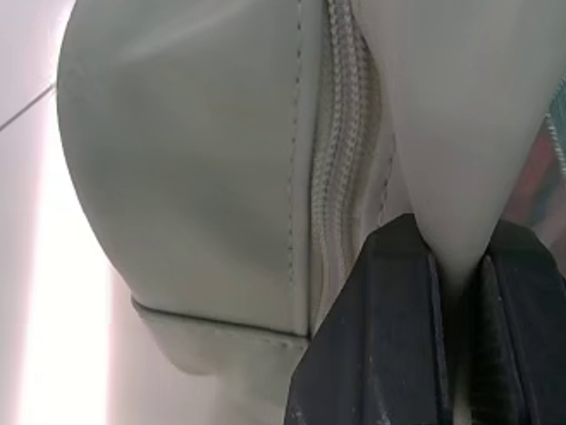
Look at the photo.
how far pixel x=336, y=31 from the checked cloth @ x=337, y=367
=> The camera can't see the checked cloth from here.
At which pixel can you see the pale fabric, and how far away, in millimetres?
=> x=243, y=66, 102 millimeters
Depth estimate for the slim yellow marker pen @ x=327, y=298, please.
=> This image doesn't seem to have a slim yellow marker pen in it.
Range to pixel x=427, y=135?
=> 77 millimeters.
